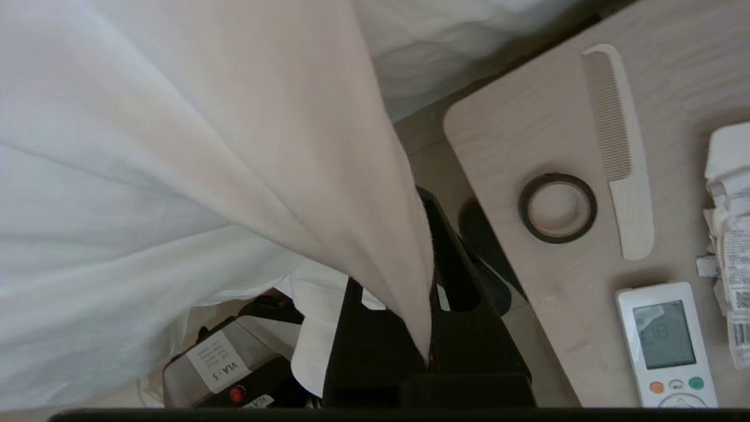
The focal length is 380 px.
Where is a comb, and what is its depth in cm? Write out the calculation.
Location: (618, 152)
Endpoints: (600, 45), (643, 258)
Size in pixels = √((643 - 600)² + (258 - 45)²) = 217 px
Real size ≈ 18.1 cm
Distance from the camera = focal length × real size / size in pixels = 380 × 18.1 / 217 = 31.7 cm
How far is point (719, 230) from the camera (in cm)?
30.0
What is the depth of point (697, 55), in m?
0.289
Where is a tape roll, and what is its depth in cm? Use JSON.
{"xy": [556, 207], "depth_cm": 32.5}
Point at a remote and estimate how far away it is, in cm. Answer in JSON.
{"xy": [667, 343], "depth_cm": 33.2}
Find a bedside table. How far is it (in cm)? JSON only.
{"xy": [527, 117], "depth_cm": 31.8}
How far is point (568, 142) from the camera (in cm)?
31.6
